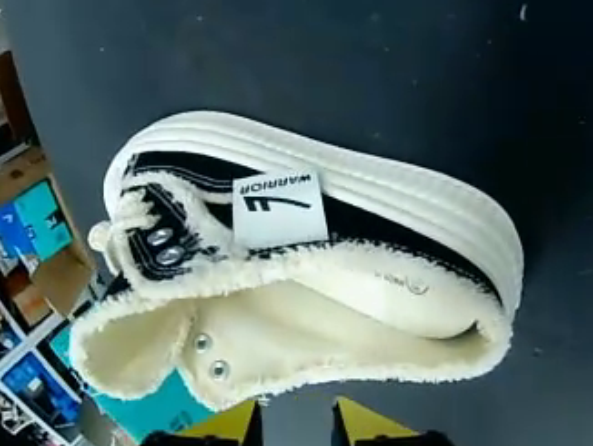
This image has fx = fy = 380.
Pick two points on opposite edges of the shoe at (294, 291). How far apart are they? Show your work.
Physical size ≈ 12.9 cm
Opposite edges: (264, 123), (311, 385)
Size in pixels = √((311 − 264)² + (385 − 123)²) = 266 px
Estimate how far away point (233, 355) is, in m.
0.191
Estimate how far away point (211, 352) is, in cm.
19.2
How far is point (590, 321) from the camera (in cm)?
13.6
